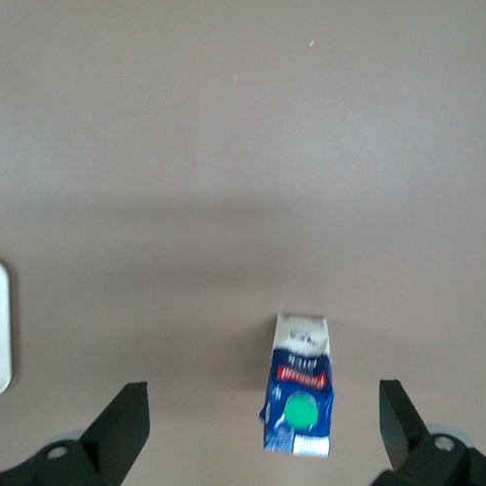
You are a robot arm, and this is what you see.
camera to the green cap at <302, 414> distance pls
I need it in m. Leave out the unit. 0.406
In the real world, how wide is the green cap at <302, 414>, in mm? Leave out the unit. 34
